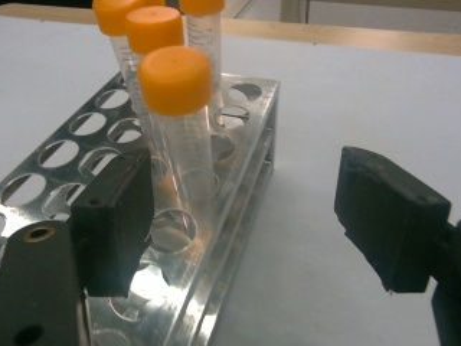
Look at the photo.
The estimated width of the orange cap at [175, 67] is 19 millimetres.
